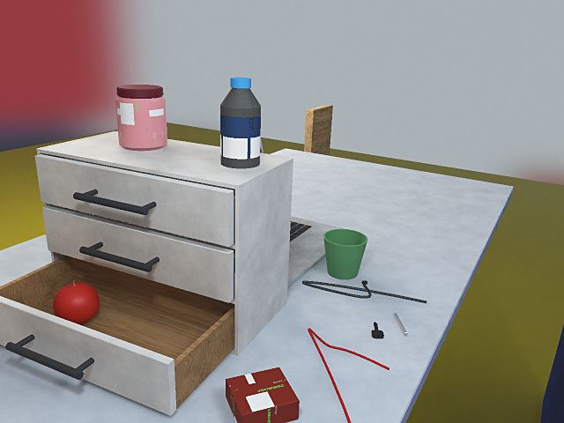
The cup near [342, 255] appears at a camera distance of 96 cm.
From the spot at [40, 337] to the cup near [342, 255] it is 54 cm.
The scene depth at the spot at [421, 397] is 182 cm.
From the camera's viewpoint, the closer of the spot at [40, 337] and the spot at [545, 337] is the spot at [40, 337].
Relative to the camera, the spot at [560, 323] sits at a depth of 233 cm.
Looking through the camera, the jar near [141, 117] is about 79 cm away.
The distance between the lens and the spot at [411, 380] is 71 cm.
